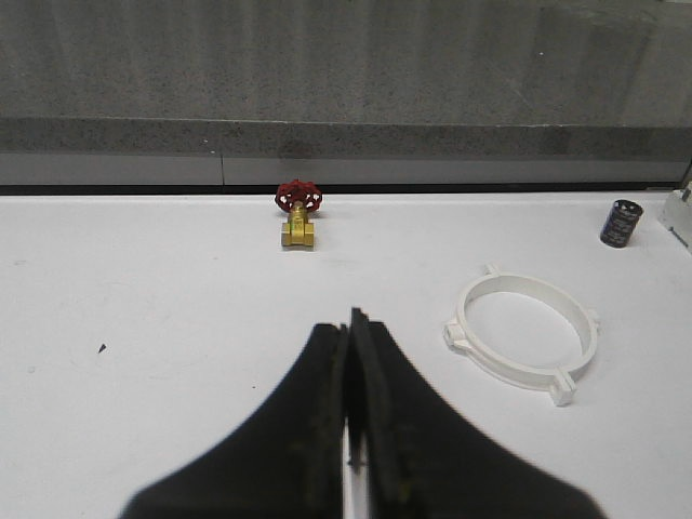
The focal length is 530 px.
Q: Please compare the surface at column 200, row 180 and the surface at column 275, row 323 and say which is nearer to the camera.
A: surface at column 275, row 323
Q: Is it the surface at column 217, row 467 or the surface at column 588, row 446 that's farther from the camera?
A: surface at column 588, row 446
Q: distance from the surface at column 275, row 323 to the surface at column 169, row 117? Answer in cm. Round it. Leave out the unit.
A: 26
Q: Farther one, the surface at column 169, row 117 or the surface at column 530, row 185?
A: surface at column 530, row 185
